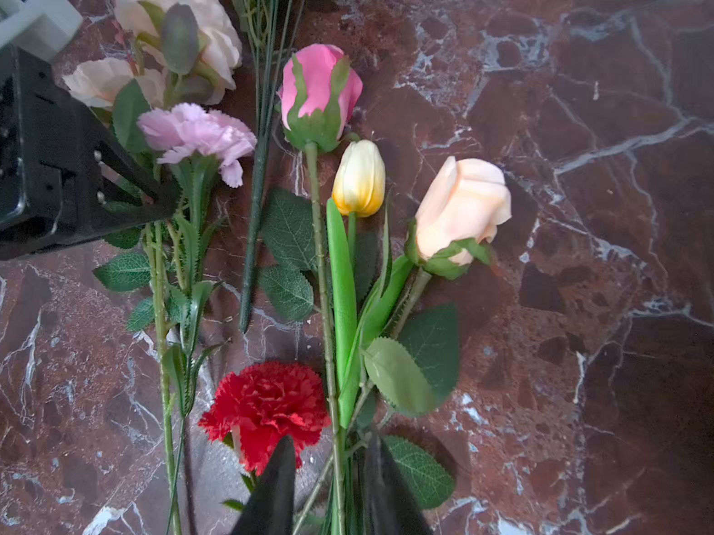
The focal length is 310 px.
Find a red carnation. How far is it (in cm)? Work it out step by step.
Pixel: (264, 411)
Edge pixels: (221, 379), (315, 444)
Size in pixels = √((315 − 221)² + (444 − 379)²) = 114 px
Real size ≈ 6.1 cm
Distance from the camera = focal length × real size / size in pixels = 310 × 6.1 / 114 = 16.6 cm
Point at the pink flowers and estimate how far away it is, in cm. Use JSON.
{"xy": [200, 133], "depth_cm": 17.7}
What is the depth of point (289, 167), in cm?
22.8
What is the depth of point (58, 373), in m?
0.237
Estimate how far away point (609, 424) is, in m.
0.171
